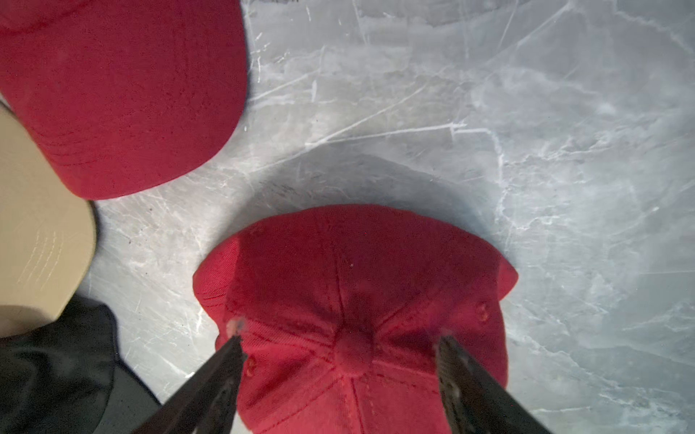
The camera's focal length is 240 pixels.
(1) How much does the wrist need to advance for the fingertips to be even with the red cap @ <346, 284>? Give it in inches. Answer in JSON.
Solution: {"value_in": 0.8}
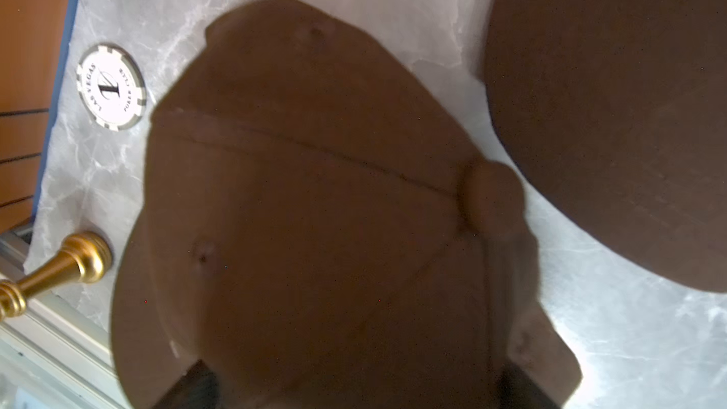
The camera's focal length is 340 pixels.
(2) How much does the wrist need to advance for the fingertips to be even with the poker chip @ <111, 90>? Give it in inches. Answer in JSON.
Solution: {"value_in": 4.5}
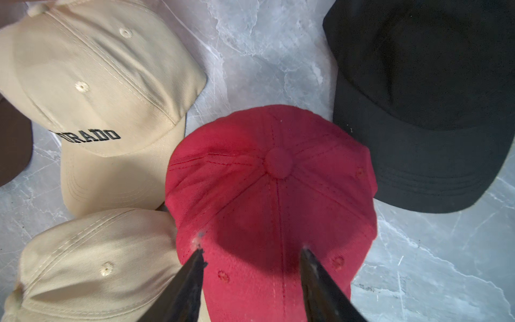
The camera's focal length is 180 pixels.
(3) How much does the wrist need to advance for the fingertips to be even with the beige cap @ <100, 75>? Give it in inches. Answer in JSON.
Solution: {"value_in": 4.3}
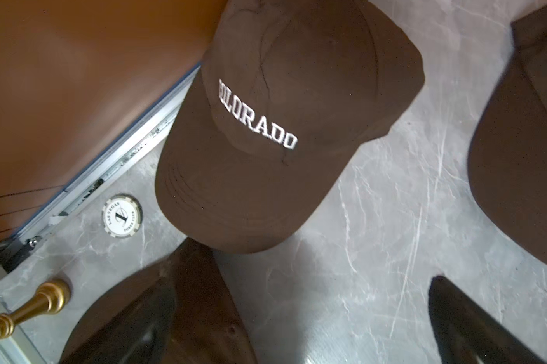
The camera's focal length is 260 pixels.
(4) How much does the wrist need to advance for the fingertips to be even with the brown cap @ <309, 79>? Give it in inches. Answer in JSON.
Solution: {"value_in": 4.1}
